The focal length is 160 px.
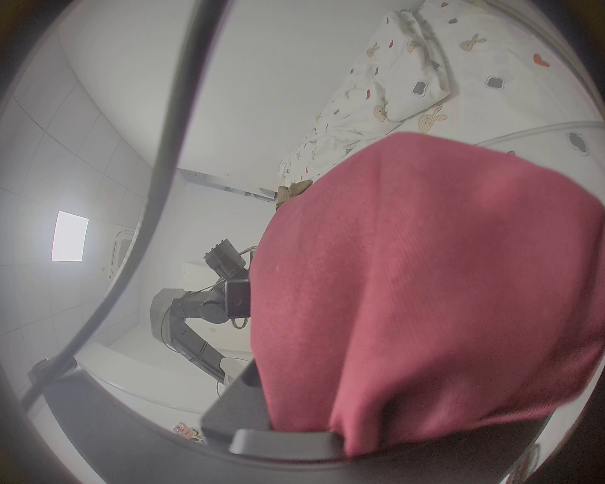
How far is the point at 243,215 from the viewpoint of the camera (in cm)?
341.8

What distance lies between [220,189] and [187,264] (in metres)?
1.742

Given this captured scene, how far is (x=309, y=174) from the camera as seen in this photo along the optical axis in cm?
110.6

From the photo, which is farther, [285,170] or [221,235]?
[221,235]

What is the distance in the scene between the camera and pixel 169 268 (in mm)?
2720

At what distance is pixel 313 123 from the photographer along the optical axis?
1.094 meters

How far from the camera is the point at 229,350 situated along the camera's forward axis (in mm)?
2756

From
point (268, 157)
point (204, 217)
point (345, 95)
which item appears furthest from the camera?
point (204, 217)

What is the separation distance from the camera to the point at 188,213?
3.015 m

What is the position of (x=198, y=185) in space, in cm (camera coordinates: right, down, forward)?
(-229.0, -125.6, 315.1)

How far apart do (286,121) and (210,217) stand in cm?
276.1

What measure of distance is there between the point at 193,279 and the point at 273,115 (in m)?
2.932

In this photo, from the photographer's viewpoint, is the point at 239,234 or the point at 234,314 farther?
the point at 239,234

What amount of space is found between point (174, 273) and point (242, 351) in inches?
82.35

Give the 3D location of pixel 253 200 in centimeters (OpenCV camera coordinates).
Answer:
(-110.2, -93.3, 354.0)

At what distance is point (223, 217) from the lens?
326.4cm

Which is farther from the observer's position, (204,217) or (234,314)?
(204,217)

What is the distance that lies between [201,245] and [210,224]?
1.593 ft

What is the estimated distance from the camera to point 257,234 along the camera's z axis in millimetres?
3439

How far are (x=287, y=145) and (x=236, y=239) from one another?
2389 millimetres

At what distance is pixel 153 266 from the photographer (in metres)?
2.592

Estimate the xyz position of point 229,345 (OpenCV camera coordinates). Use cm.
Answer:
(-144.6, 206.9, 277.7)

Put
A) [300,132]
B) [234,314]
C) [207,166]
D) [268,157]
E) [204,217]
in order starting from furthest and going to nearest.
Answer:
[204,217], [207,166], [268,157], [300,132], [234,314]
